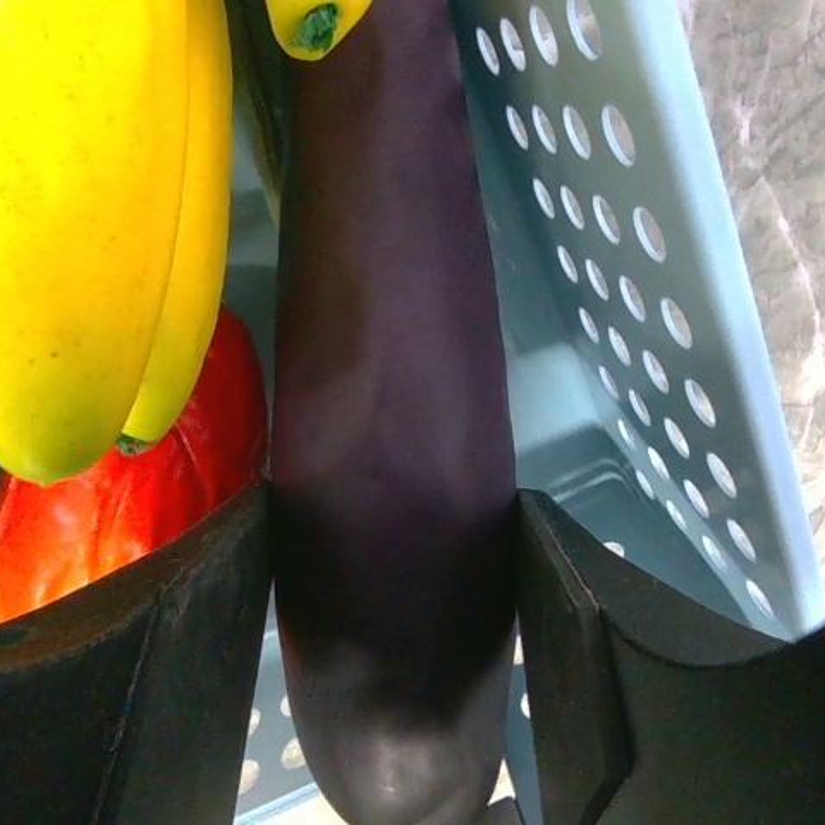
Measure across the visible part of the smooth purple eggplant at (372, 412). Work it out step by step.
Actual span ~ 4.1 cm
Opposite edges: (274, 412), (507, 412)
Apparent span = 507 - 274 = 233 px
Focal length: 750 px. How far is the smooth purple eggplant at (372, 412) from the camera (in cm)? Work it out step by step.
Distance = focal length * actual span / apparent span = 750 * 4.1 / 233 = 13.2 cm
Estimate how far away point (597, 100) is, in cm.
10.4
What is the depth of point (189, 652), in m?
0.086
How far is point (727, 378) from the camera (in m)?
0.107
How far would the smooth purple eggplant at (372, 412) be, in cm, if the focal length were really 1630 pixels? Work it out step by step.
Distance = focal length * actual span / apparent span = 1630 * 4.1 / 233 = 28.7 cm
